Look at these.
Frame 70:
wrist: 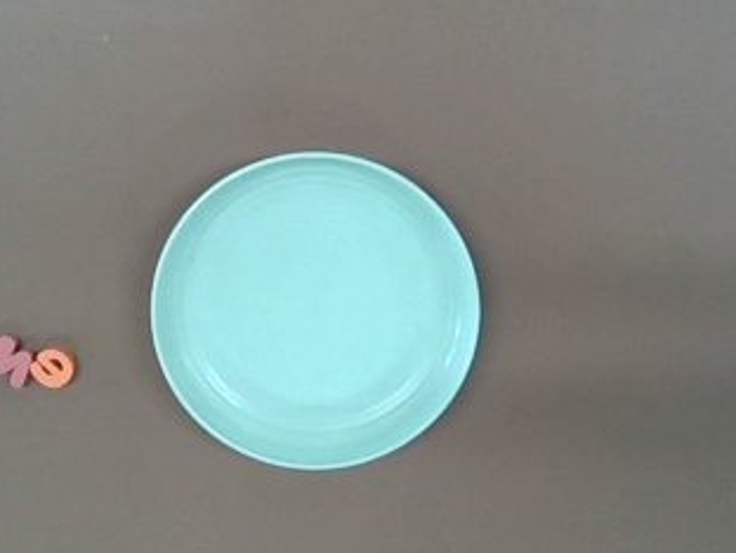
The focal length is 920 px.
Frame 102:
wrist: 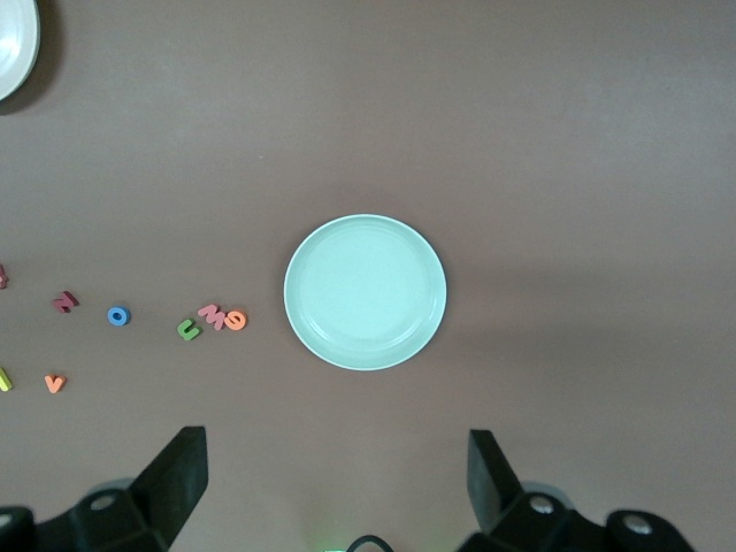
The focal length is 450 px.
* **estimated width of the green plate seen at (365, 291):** 200 mm
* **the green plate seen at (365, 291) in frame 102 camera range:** 564 mm
